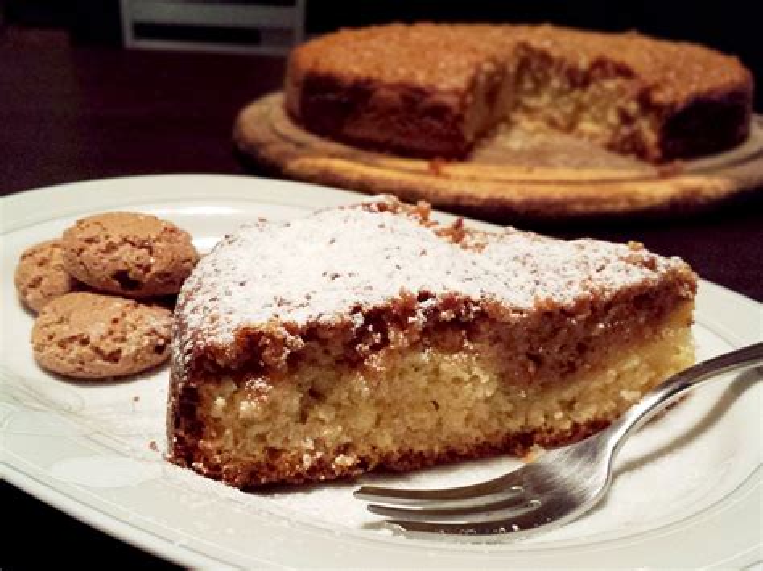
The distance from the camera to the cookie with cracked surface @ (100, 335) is 0.412 m.
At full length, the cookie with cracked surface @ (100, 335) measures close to 0.039 m.
